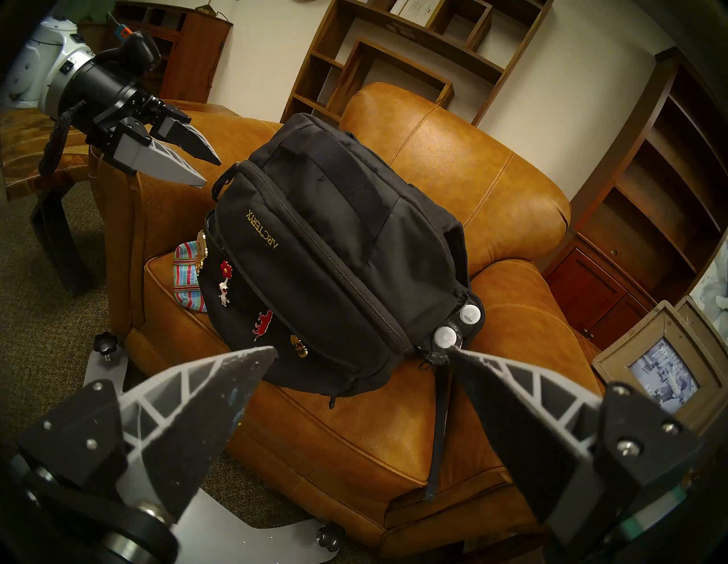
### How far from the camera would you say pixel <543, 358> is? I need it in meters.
about 0.407 m

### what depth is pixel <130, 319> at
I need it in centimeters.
about 53.2 cm

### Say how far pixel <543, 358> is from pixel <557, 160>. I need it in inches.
about 64.9 in

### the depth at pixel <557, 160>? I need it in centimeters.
about 150.7 cm

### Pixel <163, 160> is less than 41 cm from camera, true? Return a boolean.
true

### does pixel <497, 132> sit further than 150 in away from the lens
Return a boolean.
false

